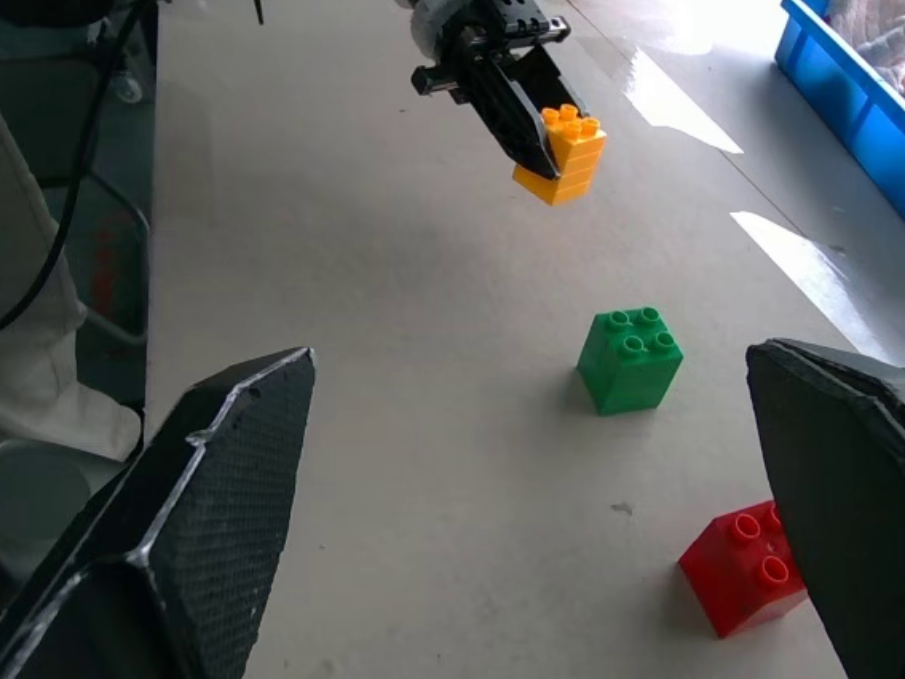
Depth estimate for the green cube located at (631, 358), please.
roughly 25.5cm
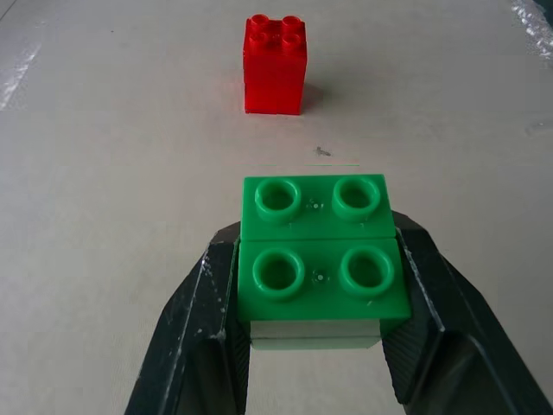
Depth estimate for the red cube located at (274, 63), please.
roughly 14.5cm
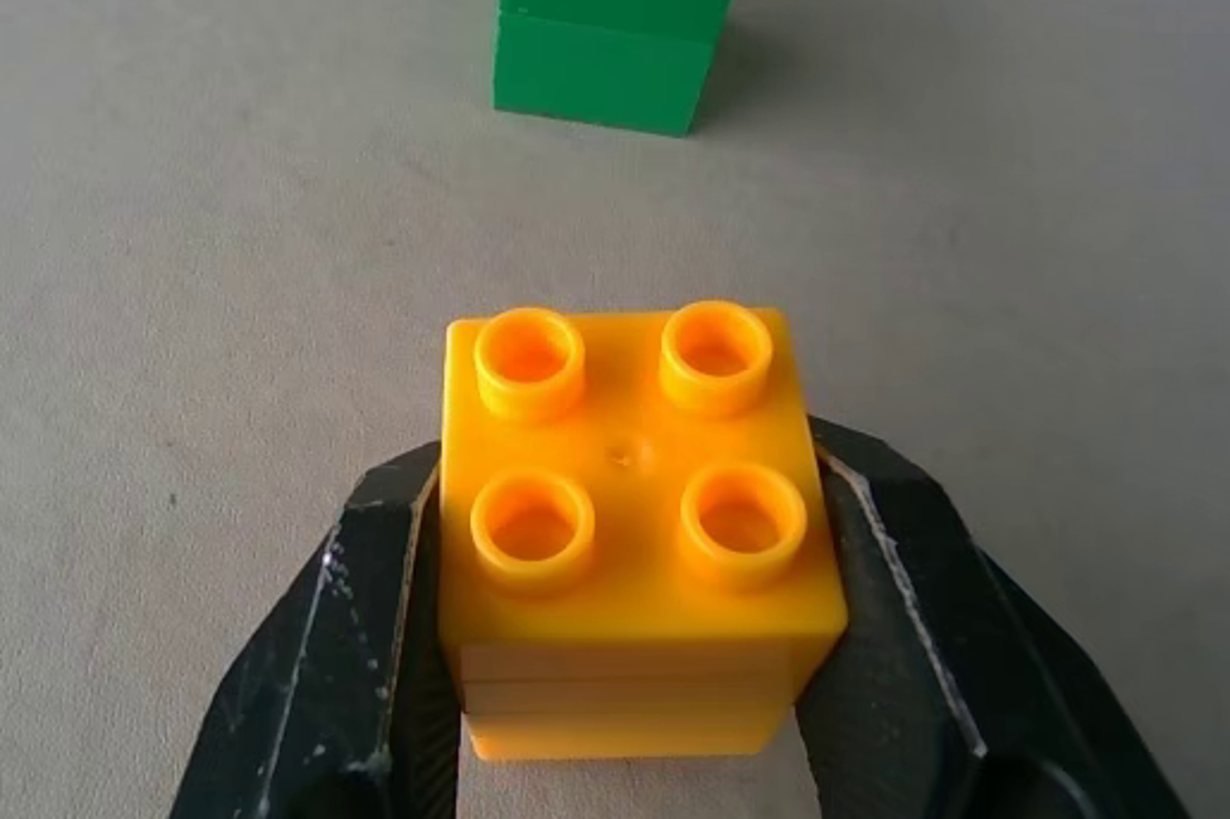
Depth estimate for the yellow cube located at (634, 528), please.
roughly 7.8cm
